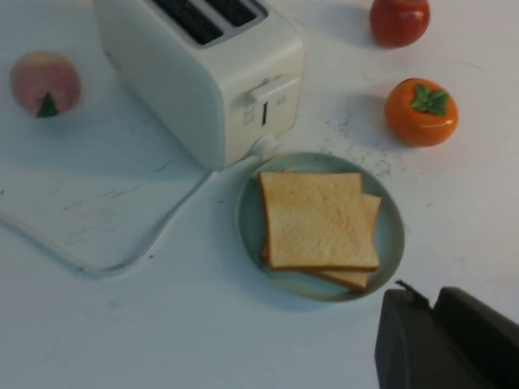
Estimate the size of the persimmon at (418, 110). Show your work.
True span ≈ 8.4 cm
Endpoints: (395, 87), (446, 139)
Span in the image = √((446 - 395)² + (139 - 87)²) = 73 px
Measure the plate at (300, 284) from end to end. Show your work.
True span ≈ 18.0 cm
Endpoints: (239, 199), (402, 254)
Span in the image = √((402 - 239)² + (254 - 199)²) = 172 px
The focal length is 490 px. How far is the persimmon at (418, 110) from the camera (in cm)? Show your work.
Distance from the camera = focal length × true span / span in the image = 490 × 8.4 / 73 = 56.4 cm
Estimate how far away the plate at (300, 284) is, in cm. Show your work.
Distance from the camera = focal length × true span / span in the image = 490 × 18.0 / 172 = 51.3 cm
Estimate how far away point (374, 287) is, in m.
0.49
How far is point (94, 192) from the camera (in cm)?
52.0
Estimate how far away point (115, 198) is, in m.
0.52
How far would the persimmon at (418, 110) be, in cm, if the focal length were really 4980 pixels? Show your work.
Distance from the camera = focal length × true span / span in the image = 4980 × 8.4 / 73 = 573.0 cm
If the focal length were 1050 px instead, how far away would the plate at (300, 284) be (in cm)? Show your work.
Distance from the camera = focal length × true span / span in the image = 1050 × 18.0 / 172 = 109.9 cm
